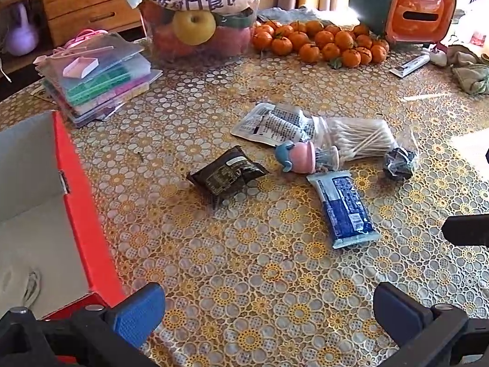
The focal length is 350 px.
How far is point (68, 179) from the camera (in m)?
0.247
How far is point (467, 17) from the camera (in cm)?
201.4
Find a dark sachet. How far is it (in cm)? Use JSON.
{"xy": [227, 175], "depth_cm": 34.7}
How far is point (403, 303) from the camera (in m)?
0.108
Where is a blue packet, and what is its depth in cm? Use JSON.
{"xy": [345, 210], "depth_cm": 34.3}
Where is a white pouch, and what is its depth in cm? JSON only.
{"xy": [273, 124], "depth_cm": 41.7}
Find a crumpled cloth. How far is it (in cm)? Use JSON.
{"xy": [475, 73], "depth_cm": 54.1}
